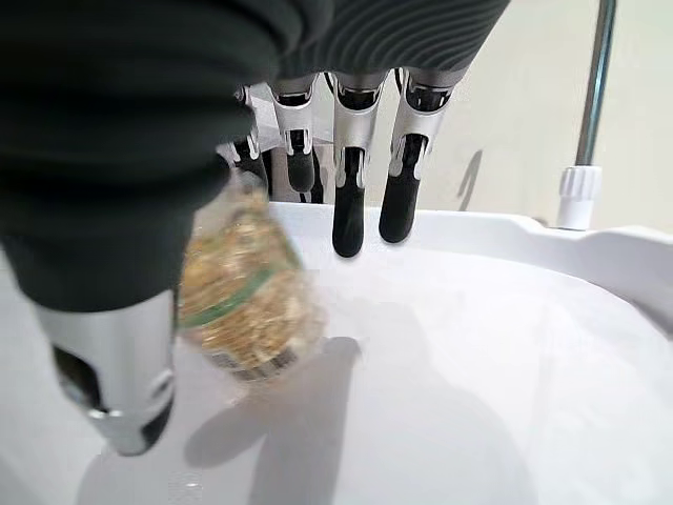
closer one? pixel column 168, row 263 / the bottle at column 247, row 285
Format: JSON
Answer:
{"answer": "pixel column 168, row 263"}
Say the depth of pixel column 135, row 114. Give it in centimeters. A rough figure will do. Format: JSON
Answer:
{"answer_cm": 4}
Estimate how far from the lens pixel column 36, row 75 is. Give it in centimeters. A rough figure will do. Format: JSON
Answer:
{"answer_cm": 4}
